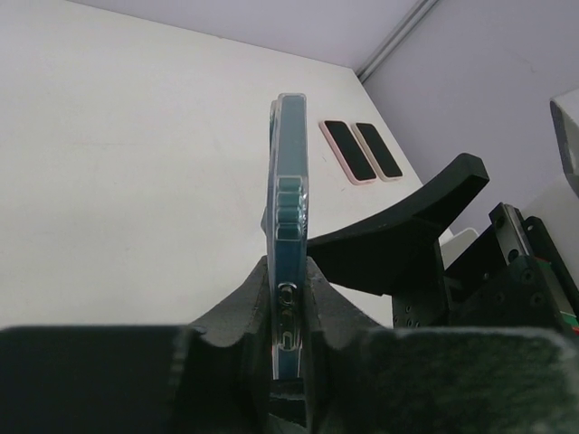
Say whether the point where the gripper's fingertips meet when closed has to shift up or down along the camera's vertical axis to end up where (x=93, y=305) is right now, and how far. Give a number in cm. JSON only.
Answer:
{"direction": "down", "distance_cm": 6.2}

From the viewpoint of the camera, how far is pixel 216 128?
54.3 centimetres

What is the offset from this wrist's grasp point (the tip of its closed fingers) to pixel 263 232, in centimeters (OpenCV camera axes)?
(-3.7, -0.3, 34.4)

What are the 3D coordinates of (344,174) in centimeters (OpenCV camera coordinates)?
(9.9, -9.0, 67.0)

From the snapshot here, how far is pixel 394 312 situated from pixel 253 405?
0.541 feet

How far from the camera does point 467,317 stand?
0.507ft

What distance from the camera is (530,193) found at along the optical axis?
71.8 cm

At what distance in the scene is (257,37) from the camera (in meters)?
0.712

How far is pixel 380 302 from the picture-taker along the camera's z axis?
55.5cm

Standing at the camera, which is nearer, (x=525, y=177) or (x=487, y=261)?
(x=487, y=261)

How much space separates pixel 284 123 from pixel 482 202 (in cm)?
79.7

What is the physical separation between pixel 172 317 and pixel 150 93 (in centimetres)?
32.3

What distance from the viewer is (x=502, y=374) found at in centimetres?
3.1

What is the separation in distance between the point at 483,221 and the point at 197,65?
26.50 inches

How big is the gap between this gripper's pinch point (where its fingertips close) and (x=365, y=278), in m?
0.080

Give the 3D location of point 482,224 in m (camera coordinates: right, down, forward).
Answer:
(0.430, 0.005, 0.794)

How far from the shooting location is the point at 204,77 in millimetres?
586

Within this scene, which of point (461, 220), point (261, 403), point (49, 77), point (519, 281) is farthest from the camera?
point (461, 220)

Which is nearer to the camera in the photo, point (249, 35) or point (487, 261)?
point (487, 261)

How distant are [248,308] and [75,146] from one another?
408 mm

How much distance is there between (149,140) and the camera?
18.26 inches

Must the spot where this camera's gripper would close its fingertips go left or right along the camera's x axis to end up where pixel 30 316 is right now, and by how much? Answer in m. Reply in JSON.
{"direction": "left", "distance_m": 0.225}

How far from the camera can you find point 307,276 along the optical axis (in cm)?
11.6

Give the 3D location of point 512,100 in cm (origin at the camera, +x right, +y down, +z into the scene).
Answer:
(45.3, -25.0, 72.0)

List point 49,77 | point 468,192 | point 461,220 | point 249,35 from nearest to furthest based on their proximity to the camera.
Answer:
point 468,192, point 49,77, point 249,35, point 461,220

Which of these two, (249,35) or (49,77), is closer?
(49,77)

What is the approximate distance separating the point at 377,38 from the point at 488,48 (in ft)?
0.834
